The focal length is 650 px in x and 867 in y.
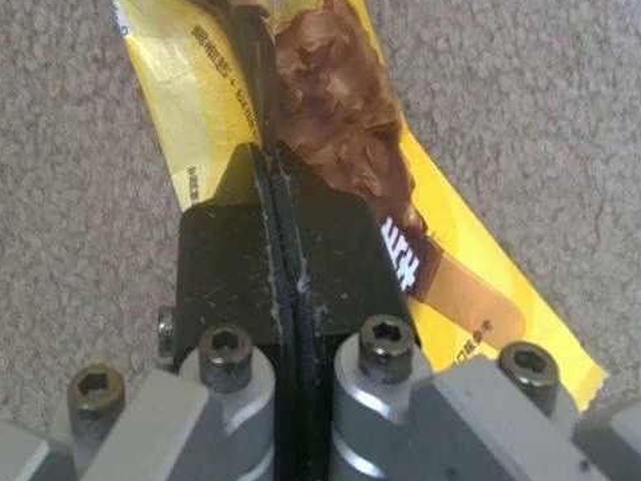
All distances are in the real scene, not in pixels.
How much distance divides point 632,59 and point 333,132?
78 millimetres

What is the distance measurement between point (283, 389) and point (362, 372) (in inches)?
0.55

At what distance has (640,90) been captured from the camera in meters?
0.17

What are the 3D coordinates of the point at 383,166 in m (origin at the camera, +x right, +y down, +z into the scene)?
(0.013, -0.012, 0.140)

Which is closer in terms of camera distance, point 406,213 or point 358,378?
point 358,378

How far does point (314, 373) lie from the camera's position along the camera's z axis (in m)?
0.10

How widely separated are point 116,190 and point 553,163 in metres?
0.10

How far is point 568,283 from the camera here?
6.40 inches

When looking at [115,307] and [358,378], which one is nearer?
[358,378]

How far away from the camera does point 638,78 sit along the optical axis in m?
0.17

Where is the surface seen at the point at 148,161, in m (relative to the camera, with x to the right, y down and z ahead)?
(-0.037, -0.013, 0.136)

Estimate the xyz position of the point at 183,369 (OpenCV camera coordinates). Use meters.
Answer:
(-0.020, 0.014, 0.094)

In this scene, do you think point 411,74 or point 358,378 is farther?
point 411,74

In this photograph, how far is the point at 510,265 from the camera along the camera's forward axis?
0.499ft

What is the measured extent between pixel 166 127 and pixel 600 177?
0.333ft

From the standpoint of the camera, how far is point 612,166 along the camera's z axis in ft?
0.54

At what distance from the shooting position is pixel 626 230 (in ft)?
0.55

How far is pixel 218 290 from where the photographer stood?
0.11 m

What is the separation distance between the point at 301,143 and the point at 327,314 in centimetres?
3.9

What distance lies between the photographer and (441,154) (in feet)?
0.50

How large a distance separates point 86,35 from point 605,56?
12.1 cm
